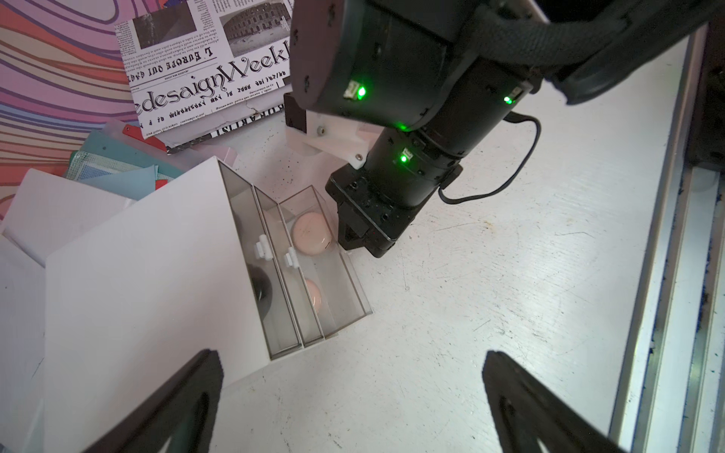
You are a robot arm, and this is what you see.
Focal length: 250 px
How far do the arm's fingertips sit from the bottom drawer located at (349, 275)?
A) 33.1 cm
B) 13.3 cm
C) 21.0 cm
C
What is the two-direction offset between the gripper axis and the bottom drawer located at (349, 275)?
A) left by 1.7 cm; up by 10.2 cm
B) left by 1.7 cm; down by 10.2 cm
B
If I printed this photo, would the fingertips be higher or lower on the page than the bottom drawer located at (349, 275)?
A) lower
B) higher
A
